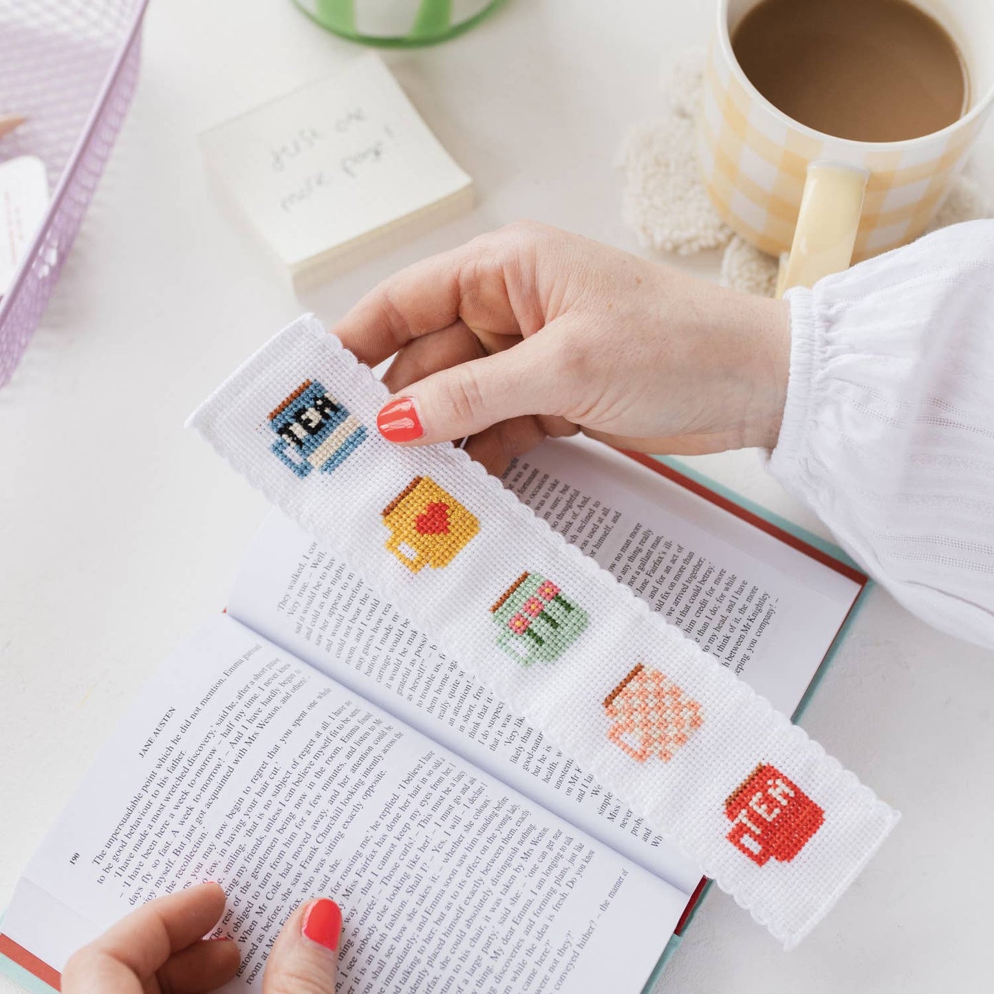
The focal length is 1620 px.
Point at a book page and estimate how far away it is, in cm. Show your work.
Pixel: (457, 701)
Edge pixels: (229, 607), (830, 641)
Apparent size = √((830 − 229)² + (641 − 607)²) = 602 px
Real size ≈ 20.7 cm
Depth = focal length × real size / apparent size = 1620 × 20.7 / 602 = 55.7 cm
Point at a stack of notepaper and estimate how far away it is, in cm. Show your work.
Pixel: (336, 170)
Edge pixels: (212, 172), (463, 172)
Apparent size = 463 − 212 = 251 px
Real size ≈ 9.5 cm
Depth = focal length × real size / apparent size = 1620 × 9.5 / 251 = 61.3 cm
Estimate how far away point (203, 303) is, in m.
0.613
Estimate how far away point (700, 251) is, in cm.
61.5
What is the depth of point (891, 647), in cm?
57.3
